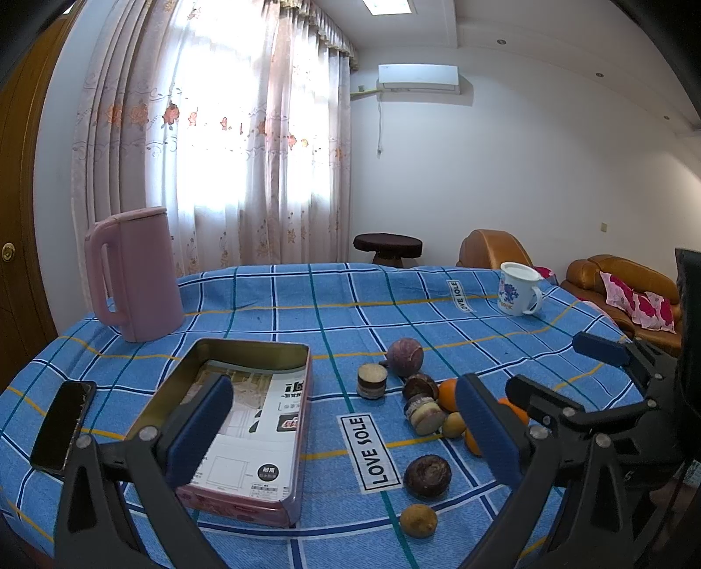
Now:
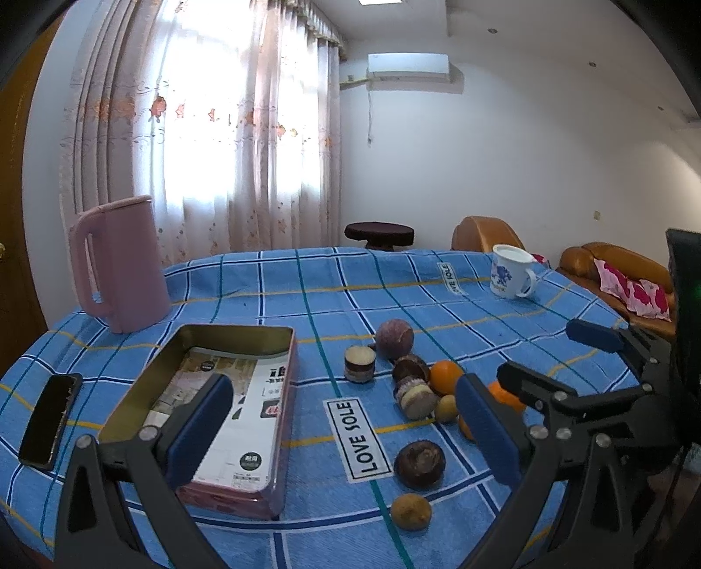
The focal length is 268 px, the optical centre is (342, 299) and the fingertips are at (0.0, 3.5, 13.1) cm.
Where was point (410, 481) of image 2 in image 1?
[419, 492]
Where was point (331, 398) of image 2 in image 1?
[344, 413]
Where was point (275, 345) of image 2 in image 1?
[290, 361]
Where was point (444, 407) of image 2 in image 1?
[451, 424]
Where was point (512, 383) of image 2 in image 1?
[520, 397]
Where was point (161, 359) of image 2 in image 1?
[179, 372]
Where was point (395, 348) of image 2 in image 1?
[406, 366]
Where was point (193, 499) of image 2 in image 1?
[214, 508]
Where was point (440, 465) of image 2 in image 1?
[446, 477]
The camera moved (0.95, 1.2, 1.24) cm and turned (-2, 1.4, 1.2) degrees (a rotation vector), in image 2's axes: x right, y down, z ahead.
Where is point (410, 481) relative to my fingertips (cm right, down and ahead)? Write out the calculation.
Same point in image 1: (419, 492)
Lens distortion: too large to triangulate
Estimated depth ~ 15.9 cm
Right of the camera ~ 5.0 cm
Down from the camera ~ 13.3 cm
Offset = (right, down, depth) - fingertips = (5.0, 13.3, 15.9) - (0.0, 3.5, 13.1) = (5.0, 9.8, 2.8) cm
If I closed now, would that point be between the fingertips? no
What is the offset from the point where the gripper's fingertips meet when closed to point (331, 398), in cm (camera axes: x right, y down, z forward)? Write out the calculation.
Same point in image 1: (344, 413)
Lens distortion: small
Corrected for the turn = (344, 413) rotated by (2, -1.4, -1.2) degrees = (340, 402)
Disparity in x = 340 - 331 = 9 px, too small to triangulate
Estimated depth ~ 25.9 cm
Right of the camera ~ -1.2 cm
Down from the camera ~ 10.0 cm
Offset = (right, down, depth) - fingertips = (-1.2, 10.0, 25.9) - (0.0, 3.5, 13.1) = (-1.2, 6.5, 12.8) cm
If I closed now, would that point be between the fingertips? no
